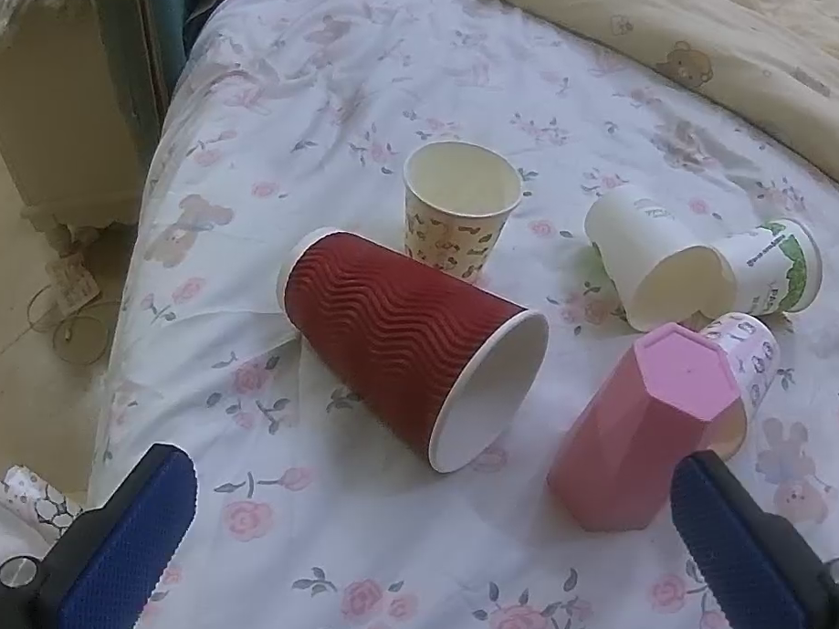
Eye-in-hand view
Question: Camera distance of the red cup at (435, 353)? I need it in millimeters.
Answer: 231 mm.

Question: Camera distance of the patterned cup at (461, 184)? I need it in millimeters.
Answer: 320 mm.

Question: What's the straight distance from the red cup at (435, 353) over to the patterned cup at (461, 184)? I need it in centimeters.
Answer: 12.5 cm.

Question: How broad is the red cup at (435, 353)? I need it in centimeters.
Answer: 7.2 cm.

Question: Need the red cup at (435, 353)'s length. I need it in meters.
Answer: 0.135 m.

